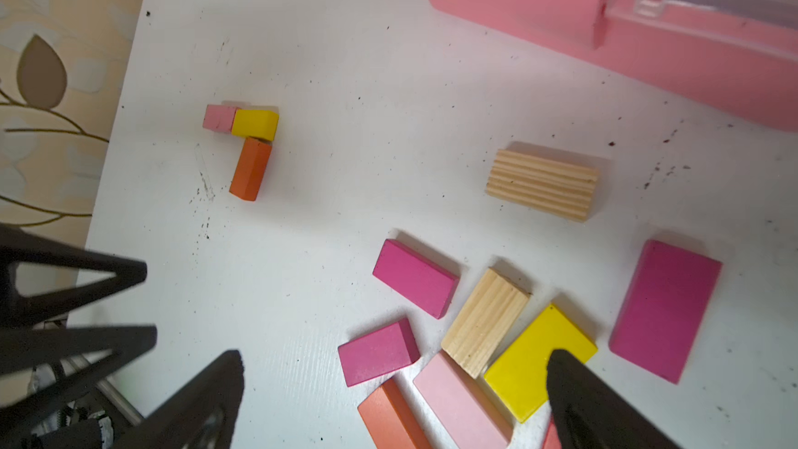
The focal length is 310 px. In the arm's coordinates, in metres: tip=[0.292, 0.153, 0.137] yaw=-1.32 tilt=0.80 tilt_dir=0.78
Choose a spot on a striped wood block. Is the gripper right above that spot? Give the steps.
Striped wood block: at (485, 322)
Going straight down, the gripper lands at: (476, 318)
Gap right in the picture ≈ 0.006 m
Gap up in the picture ≈ -0.002 m
Picture right, in the arm's axes = (cos(yaw), sin(yaw)) = (cos(-1.32), sin(-1.32)) = (0.248, -0.969)
Picture up, in the arm's axes = (-sin(yaw), cos(yaw)) = (0.969, 0.248)
Move = gap right * picture right + gap up * picture up = 0.006 * (0.248, -0.969) + (-0.002) * (0.969, 0.248) = (0.000, -0.006) m
Target = tip + move = (0.292, 0.153) + (0.000, -0.006) = (0.292, 0.147) m
Distance to move = sqrt(0.000^2 + (-0.006)^2) = 0.006 m
Lined up (within 0.02 m)? 0.006 < 0.02, so yes
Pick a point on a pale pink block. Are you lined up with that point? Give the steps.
Pale pink block: at (461, 407)
Going straight down, the gripper lands at: (476, 318)
Gap right in the picture ≈ -0.012 m
Gap up in the picture ≈ -0.051 m
Picture right, in the arm's axes = (cos(yaw), sin(yaw)) = (cos(-1.32), sin(-1.32)) = (0.248, -0.969)
Picture up, in the arm's axes = (-sin(yaw), cos(yaw)) = (0.969, 0.248)
Move = gap right * picture right + gap up * picture up = -0.012 * (0.248, -0.969) + (-0.051) * (0.969, 0.248) = (-0.052, -0.001) m
Target = tip + move = (0.292, 0.153) + (-0.052, -0.001) = (0.240, 0.152) m
Distance to move = sqrt((-0.052)^2 + (-0.001)^2) = 0.052 m
Lined up (within 0.02 m)? 0.052 >= 0.02, so no
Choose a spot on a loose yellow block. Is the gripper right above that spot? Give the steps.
Loose yellow block: at (525, 363)
Going straight down, the gripper lands at: (476, 318)
Gap right in the picture ≈ 0.028 m
Gap up in the picture ≈ -0.022 m
Picture right, in the arm's axes = (cos(yaw), sin(yaw)) = (cos(-1.32), sin(-1.32)) = (0.248, -0.969)
Picture up, in the arm's axes = (-sin(yaw), cos(yaw)) = (0.969, 0.248)
Move = gap right * picture right + gap up * picture up = 0.028 * (0.248, -0.969) + (-0.022) * (0.969, 0.248) = (-0.014, -0.033) m
Target = tip + move = (0.292, 0.153) + (-0.014, -0.033) = (0.278, 0.120) m
Distance to move = sqrt((-0.014)^2 + (-0.033)^2) = 0.036 m
Lined up (within 0.02 m)? 0.036 >= 0.02, so no
